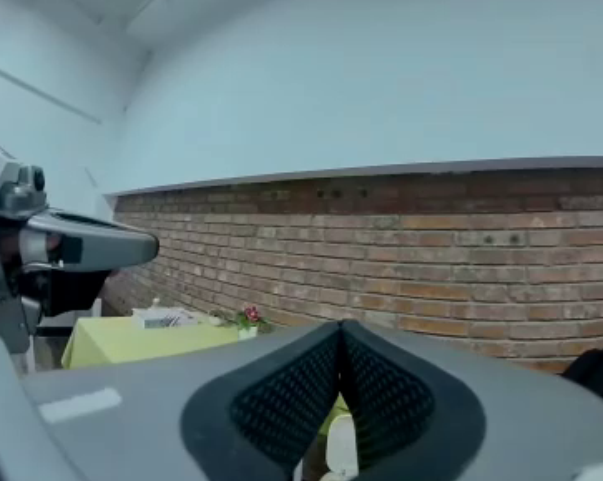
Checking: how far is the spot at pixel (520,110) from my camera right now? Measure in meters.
The camera is 0.520 meters from the spot at pixel (520,110).
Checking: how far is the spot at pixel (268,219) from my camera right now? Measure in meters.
The camera is 1.179 meters from the spot at pixel (268,219).
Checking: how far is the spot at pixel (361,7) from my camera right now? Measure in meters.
The camera is 0.872 meters from the spot at pixel (361,7).
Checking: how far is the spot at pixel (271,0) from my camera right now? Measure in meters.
The camera is 1.263 meters from the spot at pixel (271,0).
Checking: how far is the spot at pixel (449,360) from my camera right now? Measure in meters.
The camera is 0.073 meters from the spot at pixel (449,360).
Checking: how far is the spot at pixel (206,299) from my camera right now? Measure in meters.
The camera is 1.343 meters from the spot at pixel (206,299).
